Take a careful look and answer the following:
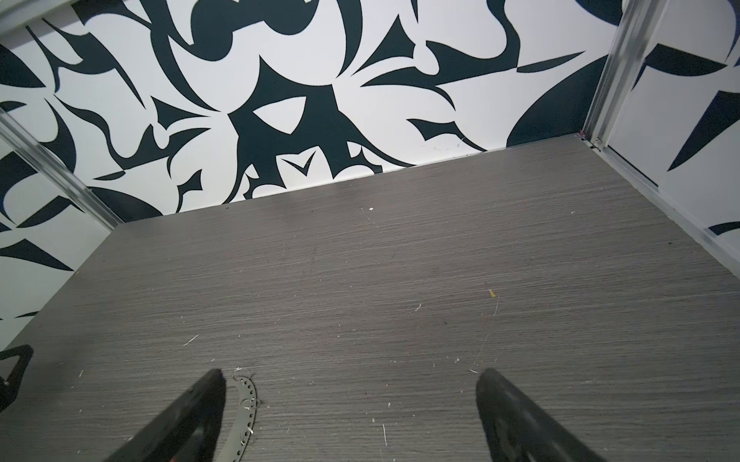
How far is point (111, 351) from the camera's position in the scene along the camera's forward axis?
1.385ft

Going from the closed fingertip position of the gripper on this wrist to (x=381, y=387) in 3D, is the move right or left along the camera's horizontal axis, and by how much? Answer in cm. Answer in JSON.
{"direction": "right", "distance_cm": 3.3}

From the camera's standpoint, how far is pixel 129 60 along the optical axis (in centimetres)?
48.9

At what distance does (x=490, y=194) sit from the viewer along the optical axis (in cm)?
44.7

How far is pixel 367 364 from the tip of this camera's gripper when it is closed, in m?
0.235

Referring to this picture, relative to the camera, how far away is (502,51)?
44.6 cm

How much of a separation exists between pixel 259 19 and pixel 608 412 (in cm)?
65.5

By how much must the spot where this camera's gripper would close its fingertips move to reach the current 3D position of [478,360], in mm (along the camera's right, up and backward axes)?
(138, -79, -187)

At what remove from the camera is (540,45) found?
43.8cm

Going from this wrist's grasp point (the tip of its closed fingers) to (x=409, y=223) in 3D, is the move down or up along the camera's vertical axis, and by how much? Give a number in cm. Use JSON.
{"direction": "up", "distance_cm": 6.6}

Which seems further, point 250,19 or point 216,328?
point 250,19

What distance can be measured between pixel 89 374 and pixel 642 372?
70.3cm

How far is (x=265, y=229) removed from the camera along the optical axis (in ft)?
1.772

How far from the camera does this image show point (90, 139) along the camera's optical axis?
59.9cm

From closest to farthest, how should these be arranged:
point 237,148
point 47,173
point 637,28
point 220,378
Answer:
1. point 220,378
2. point 637,28
3. point 237,148
4. point 47,173

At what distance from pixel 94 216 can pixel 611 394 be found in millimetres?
1085

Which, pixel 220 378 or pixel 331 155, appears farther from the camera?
pixel 331 155

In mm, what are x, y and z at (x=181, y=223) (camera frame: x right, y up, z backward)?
(-429, 24, -649)

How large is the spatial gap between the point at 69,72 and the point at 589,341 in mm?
926

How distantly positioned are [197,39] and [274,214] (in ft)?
1.056

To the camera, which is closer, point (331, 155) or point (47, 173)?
point (331, 155)

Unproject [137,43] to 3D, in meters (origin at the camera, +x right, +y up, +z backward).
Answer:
(-0.390, 0.324, -0.469)

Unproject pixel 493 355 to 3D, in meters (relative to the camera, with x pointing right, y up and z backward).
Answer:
(0.153, -0.125, -0.281)

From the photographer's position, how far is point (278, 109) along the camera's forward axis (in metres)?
0.533

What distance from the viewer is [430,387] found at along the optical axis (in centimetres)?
27.6

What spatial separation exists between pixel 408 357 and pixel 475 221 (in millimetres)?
230

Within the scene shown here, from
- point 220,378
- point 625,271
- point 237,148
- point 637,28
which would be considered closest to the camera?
point 220,378
